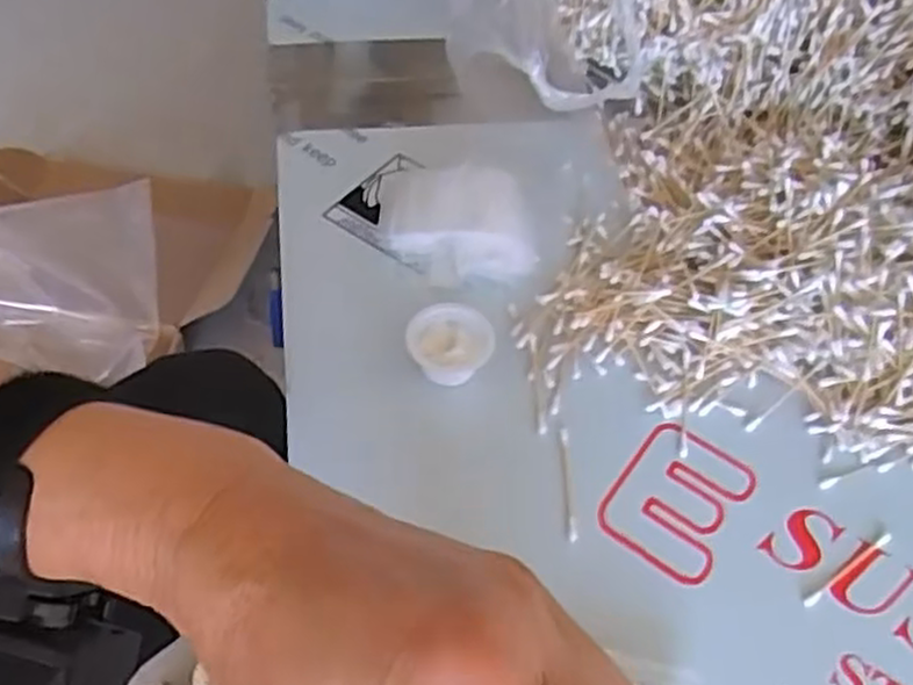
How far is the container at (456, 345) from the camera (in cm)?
54.5
